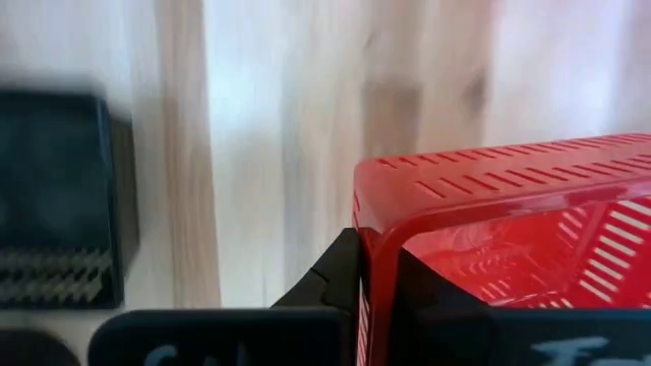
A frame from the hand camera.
the surface at column 231, row 254 depth	0.23m
larger camera distance the surface at column 289, row 300 or the surface at column 279, row 176	the surface at column 279, row 176
estimated 3D distance, the surface at column 289, row 300 to the surface at column 335, row 222	0.17m
camera range to the surface at column 62, row 173	0.20m
